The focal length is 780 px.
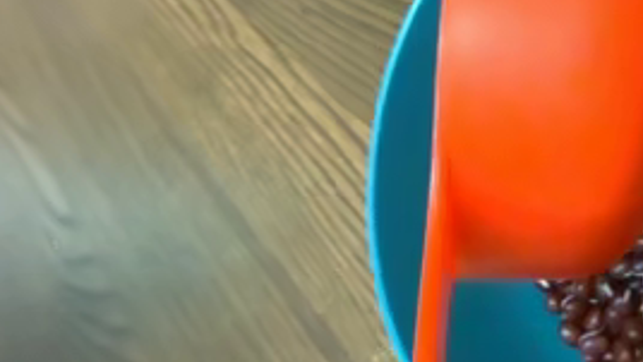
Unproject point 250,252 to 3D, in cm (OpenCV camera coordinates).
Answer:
(-3.1, 3.3, 37.3)

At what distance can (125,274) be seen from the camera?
0.439 m

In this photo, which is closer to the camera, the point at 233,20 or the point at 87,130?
the point at 233,20

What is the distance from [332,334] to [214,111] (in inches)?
5.82

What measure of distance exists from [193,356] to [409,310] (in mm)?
227

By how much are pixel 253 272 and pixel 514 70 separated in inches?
11.42

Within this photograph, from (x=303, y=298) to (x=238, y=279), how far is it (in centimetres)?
4.5

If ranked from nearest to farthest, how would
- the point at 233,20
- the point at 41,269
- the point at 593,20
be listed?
the point at 593,20 → the point at 233,20 → the point at 41,269

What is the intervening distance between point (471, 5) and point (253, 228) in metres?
0.292

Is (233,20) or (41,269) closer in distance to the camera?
(233,20)

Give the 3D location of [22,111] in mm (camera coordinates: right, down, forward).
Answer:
(-201, -48, 571)

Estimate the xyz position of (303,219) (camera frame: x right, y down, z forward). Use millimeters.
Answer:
(-6, 17, 354)

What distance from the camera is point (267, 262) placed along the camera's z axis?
36.3 centimetres

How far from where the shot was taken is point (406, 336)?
175 mm

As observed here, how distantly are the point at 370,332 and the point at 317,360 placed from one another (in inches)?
1.19

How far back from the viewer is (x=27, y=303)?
1.651 ft

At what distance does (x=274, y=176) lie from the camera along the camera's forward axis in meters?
0.374

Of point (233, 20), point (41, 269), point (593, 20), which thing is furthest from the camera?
point (41, 269)

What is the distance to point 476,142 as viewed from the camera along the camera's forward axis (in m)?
0.090

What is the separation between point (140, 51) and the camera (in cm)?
48.3

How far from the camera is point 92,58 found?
20.57 inches

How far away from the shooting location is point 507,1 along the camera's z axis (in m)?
0.089
